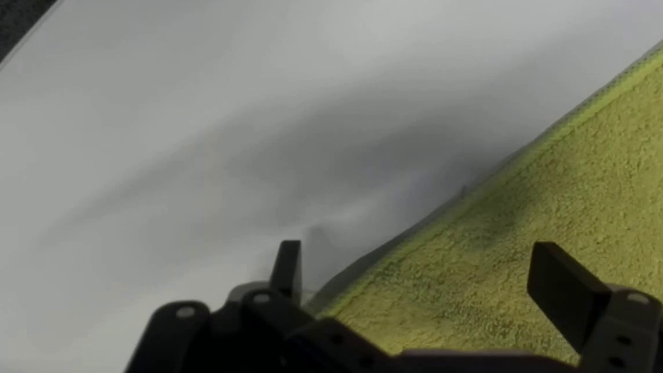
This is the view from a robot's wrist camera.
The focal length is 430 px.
Query: depth from camera for point [555, 93]
Reply in plain English.
Result: Around 176 mm.
Query: depth from camera for point [382, 266]
Reply in plain English.
Result: Around 188 mm.
Query: depth from camera for point [295, 215]
Reply in plain English.
Result: Around 186 mm.
Query: depth from camera for point [279, 356]
Reply in plain English.
Result: Around 98 mm.
Query: depth from camera for point [541, 122]
Reply in plain English.
Result: Around 177 mm.
Query: depth from camera for point [201, 248]
Reply in plain English.
Result: Around 190 mm.
